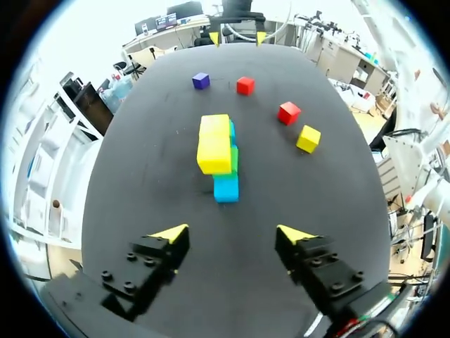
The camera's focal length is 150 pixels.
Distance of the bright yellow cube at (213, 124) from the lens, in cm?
15.7
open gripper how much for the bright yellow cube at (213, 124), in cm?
3.2
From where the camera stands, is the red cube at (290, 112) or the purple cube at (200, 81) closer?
red cube
